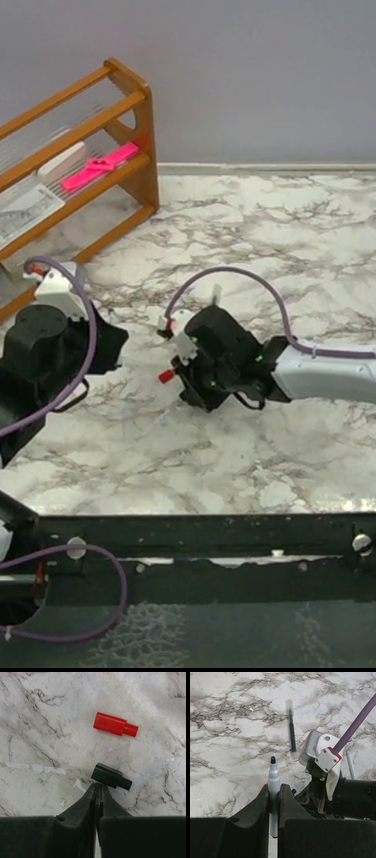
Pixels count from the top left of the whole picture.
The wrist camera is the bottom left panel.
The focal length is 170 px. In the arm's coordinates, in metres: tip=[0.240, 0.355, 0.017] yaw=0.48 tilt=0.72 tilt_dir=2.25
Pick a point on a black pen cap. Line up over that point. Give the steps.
Black pen cap: pixel (111, 776)
Where the gripper would land: (99, 785)
Gap right in the image ≈ 0.013 m
Gap up in the image ≈ 0.011 m
Image right, in the arm's axes = (cos(yaw), sin(yaw)) = (cos(0.48), sin(0.48)) = (0.887, 0.462)
Image up, in the arm's axes = (-sin(yaw), cos(yaw)) = (-0.462, 0.887)
Move = gap right * image right + gap up * image up = 0.013 * (0.887, 0.462) + 0.011 * (-0.462, 0.887) = (0.006, 0.016) m
Goal = tip + move = (0.240, 0.355) + (0.006, 0.016) = (0.246, 0.371) m
Distance to move = sqrt(0.006^2 + 0.016^2) = 0.017 m
Lined up to begin with (within 0.02 m)? 0.017 < 0.02, so yes
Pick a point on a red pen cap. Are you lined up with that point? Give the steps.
Red pen cap: pixel (115, 724)
Where the gripper would land: (99, 785)
Gap right in the image ≈ 0.015 m
Gap up in the image ≈ 0.053 m
Image right, in the arm's axes = (cos(yaw), sin(yaw)) = (cos(0.48), sin(0.48)) = (0.887, 0.462)
Image up, in the arm's axes = (-sin(yaw), cos(yaw)) = (-0.462, 0.887)
Move = gap right * image right + gap up * image up = 0.015 * (0.887, 0.462) + 0.053 * (-0.462, 0.887) = (-0.011, 0.054) m
Goal = tip + move = (0.240, 0.355) + (-0.011, 0.054) = (0.229, 0.409) m
Distance to move = sqrt((-0.011)^2 + 0.054^2) = 0.055 m
Lined up (within 0.02 m)? 0.055 >= 0.02, so no
